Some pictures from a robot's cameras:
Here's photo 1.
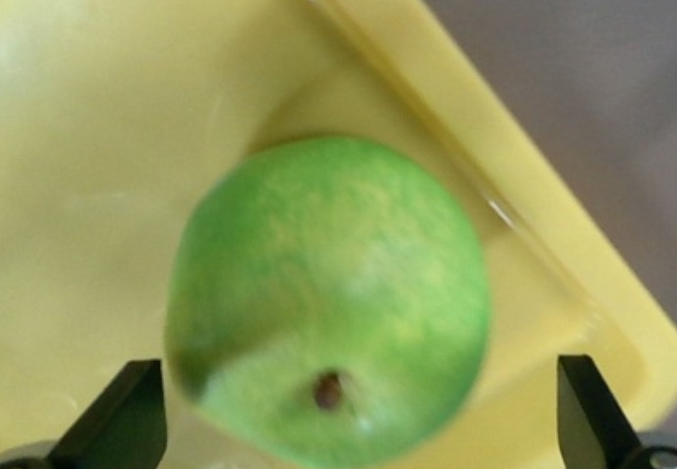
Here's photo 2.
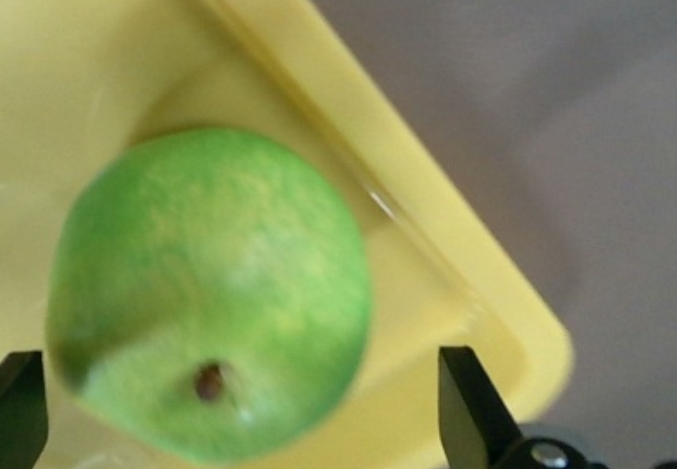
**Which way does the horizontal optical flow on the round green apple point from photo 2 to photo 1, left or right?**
right

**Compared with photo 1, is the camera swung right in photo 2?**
yes

